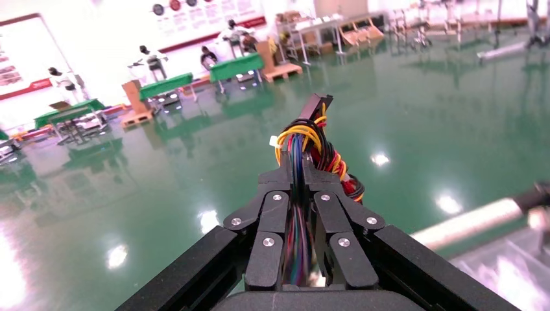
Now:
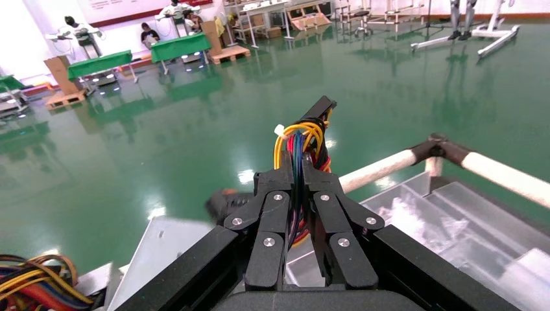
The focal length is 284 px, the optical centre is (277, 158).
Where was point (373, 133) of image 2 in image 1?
[437, 152]
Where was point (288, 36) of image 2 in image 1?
[340, 51]
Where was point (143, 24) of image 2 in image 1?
[203, 47]
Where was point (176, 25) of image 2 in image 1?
[232, 47]
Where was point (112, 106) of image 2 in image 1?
[175, 123]
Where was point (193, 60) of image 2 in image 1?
[247, 79]
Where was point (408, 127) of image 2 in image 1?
[477, 147]
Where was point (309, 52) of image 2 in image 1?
[362, 67]
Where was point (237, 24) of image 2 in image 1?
[289, 42]
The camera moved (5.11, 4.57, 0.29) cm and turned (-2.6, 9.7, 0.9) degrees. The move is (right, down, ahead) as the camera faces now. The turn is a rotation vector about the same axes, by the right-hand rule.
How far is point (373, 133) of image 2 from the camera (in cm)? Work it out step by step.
Same point in image 1: (437, 152)
Lens distortion: small
With the camera's turn undone = (437, 152) rotated by (2.6, -9.7, -0.9) degrees = (379, 138)
Disparity in x = 379 - 373 = 6 px, too small to triangulate
Depth ≈ 241.8 cm
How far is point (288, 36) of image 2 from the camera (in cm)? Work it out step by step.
Same point in image 1: (340, 51)
Lens distortion: small
With the camera's turn undone = (340, 51) rotated by (2.6, -9.7, -0.9) degrees = (290, 38)
Disparity in x = 290 - 288 = 2 px, too small to triangulate
Depth ≈ 713.8 cm
